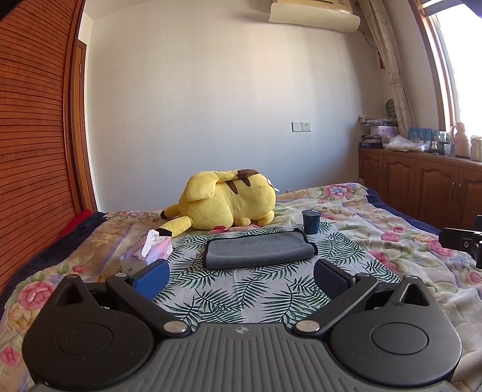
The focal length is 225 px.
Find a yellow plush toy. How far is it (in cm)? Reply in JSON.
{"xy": [226, 201], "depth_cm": 83.2}
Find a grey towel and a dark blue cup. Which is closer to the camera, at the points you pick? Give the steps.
Grey towel: pixel (259, 249), depth ~ 58.7 cm
Dark blue cup: pixel (311, 222), depth ~ 67.1 cm
Comparison: 58.7 < 67.1
Closer to the camera: grey towel
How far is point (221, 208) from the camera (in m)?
0.82
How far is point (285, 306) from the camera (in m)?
0.38
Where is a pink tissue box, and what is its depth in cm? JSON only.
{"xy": [150, 250], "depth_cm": 51.5}
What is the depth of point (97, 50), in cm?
135.3
